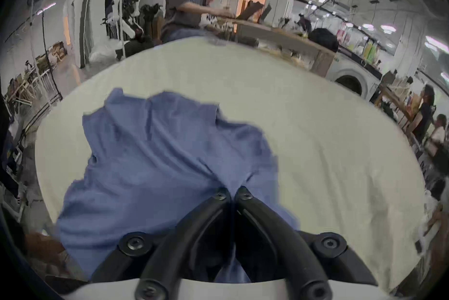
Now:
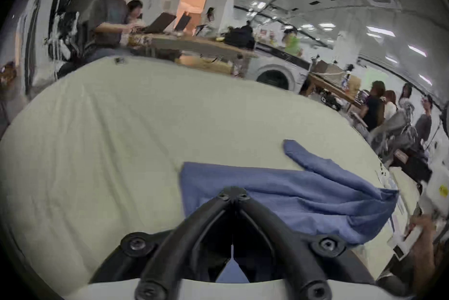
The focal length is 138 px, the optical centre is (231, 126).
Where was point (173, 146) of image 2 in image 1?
[326, 140]
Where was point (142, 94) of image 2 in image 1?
[273, 84]
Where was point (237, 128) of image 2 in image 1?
[352, 131]
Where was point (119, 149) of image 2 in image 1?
[289, 138]
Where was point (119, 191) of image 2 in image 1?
[305, 178]
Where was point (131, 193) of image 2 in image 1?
[314, 179]
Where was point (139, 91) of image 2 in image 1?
[268, 80]
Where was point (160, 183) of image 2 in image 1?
[330, 170]
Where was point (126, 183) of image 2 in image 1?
[308, 171]
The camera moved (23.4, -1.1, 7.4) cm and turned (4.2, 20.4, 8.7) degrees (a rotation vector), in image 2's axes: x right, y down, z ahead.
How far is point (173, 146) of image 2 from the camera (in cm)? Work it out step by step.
Same point in image 1: (326, 140)
Lens distortion: too large to triangulate
Depth by eye ~ 25.8 cm
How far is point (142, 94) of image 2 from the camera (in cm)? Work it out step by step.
Same point in image 1: (273, 84)
Lens distortion: too large to triangulate
Depth by eye ~ 35.9 cm
